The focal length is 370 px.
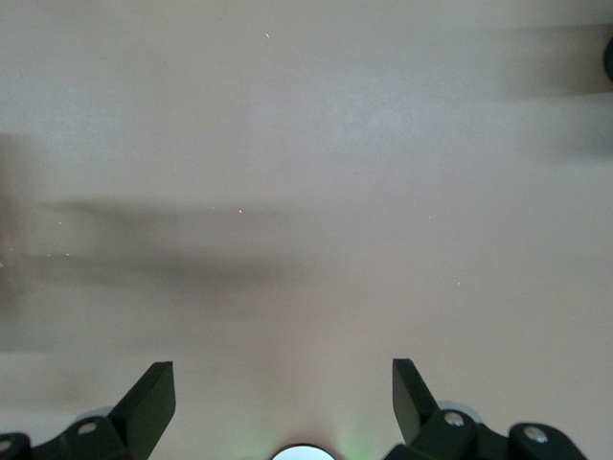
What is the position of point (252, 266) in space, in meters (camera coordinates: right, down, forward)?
(-0.097, 0.061, 0.638)

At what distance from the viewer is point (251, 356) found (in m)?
0.674

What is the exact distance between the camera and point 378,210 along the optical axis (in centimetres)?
61.4

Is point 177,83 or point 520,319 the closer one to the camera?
point 177,83

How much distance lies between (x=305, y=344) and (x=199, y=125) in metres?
0.416

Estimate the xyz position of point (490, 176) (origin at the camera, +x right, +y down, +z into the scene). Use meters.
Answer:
(0.295, -0.089, 0.599)

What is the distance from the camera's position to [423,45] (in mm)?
560

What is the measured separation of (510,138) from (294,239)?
15.05 inches

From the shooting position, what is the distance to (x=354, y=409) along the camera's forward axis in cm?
69.2

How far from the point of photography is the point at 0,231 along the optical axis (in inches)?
24.93

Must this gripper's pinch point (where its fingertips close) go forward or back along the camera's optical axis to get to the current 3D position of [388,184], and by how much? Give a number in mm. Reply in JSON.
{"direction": "forward", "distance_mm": 441}

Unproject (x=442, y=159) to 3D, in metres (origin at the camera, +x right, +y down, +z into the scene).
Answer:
(0.214, -0.116, 0.595)

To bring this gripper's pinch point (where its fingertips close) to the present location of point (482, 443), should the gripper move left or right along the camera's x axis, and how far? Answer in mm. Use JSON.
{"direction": "right", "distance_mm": 58}

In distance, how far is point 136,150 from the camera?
601 mm

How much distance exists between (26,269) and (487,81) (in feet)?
2.735

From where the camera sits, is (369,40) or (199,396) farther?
(199,396)

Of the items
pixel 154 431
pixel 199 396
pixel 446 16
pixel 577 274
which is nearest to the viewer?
pixel 154 431

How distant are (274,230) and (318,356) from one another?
246mm

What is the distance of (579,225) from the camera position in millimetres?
611

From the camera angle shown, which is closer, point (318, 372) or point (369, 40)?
point (369, 40)

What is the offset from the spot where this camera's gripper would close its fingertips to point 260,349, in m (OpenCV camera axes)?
(-0.078, 0.154, 0.507)

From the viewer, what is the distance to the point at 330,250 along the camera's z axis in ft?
2.066

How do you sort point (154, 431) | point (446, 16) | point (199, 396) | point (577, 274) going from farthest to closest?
point (199, 396)
point (577, 274)
point (446, 16)
point (154, 431)

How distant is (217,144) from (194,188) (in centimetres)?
8.2

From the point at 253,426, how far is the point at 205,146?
1.726 feet

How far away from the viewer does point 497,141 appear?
0.587 metres

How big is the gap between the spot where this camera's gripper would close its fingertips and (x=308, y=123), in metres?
0.483
